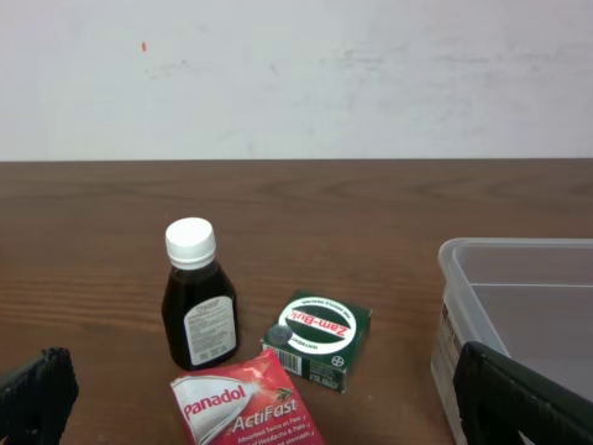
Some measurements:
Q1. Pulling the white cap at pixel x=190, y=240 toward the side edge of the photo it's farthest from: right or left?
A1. right

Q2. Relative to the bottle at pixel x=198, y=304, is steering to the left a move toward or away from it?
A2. toward

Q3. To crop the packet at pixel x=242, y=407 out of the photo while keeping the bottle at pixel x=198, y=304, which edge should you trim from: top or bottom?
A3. bottom

